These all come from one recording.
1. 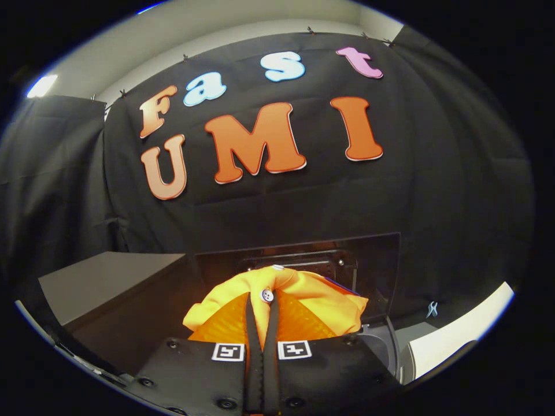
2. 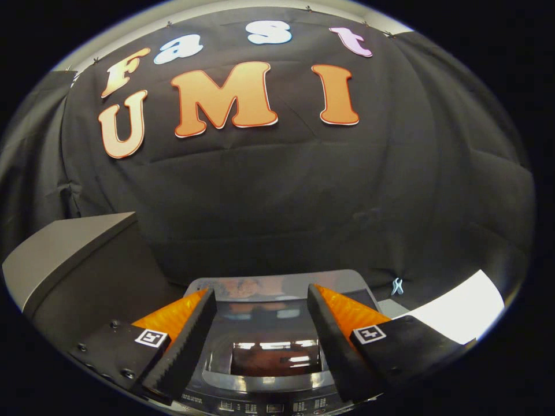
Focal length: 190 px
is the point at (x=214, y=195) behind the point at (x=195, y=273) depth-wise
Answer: No
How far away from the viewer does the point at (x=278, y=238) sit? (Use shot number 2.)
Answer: 780 millimetres
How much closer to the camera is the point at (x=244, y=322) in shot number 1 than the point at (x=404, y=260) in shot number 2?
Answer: 858 millimetres
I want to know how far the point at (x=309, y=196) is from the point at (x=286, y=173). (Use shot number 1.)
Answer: 133 millimetres
